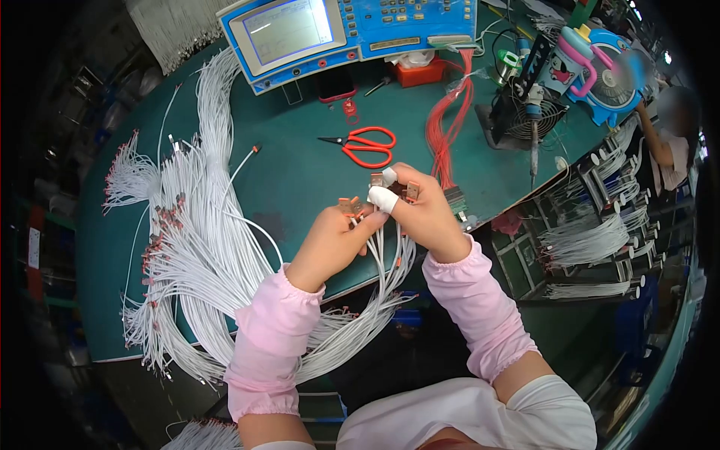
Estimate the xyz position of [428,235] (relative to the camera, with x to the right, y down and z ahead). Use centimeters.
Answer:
(6.5, 1.9, 22.2)

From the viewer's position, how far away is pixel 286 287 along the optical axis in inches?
8.48

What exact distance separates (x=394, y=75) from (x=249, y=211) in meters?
0.38

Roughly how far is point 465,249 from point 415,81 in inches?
13.58

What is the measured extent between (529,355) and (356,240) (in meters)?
0.27

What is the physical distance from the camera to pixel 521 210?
1.12 m

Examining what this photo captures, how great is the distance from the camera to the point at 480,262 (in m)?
0.23

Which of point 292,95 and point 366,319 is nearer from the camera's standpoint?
point 366,319

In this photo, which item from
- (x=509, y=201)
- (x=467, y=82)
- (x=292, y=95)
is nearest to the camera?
(x=467, y=82)

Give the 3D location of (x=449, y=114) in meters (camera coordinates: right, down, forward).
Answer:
(0.149, -0.176, 0.353)

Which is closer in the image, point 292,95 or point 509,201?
point 509,201

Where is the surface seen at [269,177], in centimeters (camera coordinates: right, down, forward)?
(-16.5, -6.8, 37.7)

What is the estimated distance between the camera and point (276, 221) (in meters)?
0.35

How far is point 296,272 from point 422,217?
137 mm

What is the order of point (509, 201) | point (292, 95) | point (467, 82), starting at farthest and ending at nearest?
point (292, 95) > point (509, 201) > point (467, 82)

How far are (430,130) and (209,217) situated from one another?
400 millimetres

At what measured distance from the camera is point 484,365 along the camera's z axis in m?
0.23

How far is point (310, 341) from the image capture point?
32.8 centimetres

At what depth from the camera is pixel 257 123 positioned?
414 millimetres

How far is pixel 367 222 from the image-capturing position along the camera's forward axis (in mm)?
246

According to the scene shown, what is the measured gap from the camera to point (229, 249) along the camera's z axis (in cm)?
30.6

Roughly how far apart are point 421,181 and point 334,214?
9.6 cm
